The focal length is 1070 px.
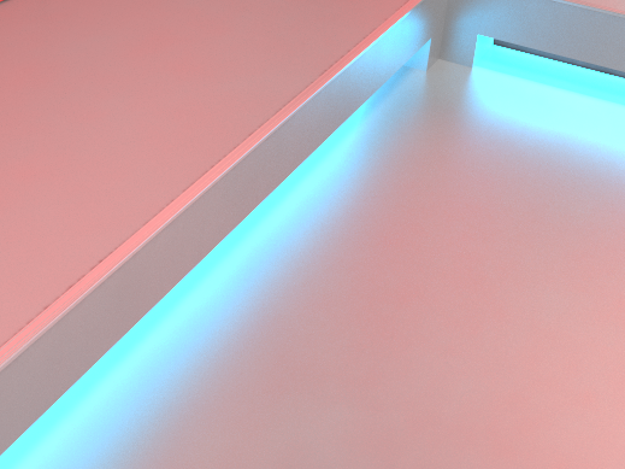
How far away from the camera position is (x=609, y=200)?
7.91 feet

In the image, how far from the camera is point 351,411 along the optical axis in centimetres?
178

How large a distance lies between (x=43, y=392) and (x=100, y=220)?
1.02 ft

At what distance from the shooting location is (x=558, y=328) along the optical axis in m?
2.01

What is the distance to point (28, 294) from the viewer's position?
1571 millimetres

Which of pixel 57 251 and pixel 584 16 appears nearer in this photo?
pixel 57 251

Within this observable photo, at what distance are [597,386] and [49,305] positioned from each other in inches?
37.5

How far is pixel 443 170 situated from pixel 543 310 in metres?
0.52

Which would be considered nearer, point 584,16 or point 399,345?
point 399,345

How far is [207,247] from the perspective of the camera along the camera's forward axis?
6.35ft

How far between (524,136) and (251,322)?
1014 millimetres

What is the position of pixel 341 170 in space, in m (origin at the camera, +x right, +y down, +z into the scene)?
(0.07, -0.15, 2.43)

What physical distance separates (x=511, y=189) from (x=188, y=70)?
2.54 ft

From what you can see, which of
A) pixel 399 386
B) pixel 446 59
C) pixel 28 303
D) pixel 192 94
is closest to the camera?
pixel 28 303

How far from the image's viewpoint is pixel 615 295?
2.11 meters

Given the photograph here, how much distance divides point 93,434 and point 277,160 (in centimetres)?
68

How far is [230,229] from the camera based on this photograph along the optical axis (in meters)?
2.01

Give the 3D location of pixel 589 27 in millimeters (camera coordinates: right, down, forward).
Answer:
(721, -539, 2745)

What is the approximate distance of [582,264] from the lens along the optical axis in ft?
7.19

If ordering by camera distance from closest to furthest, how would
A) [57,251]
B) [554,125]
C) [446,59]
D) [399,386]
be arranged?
[57,251]
[399,386]
[554,125]
[446,59]

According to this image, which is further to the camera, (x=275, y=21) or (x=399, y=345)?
(x=275, y=21)

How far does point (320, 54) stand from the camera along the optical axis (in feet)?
7.69

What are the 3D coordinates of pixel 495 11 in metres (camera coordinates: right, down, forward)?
(0.49, -0.60, 2.84)
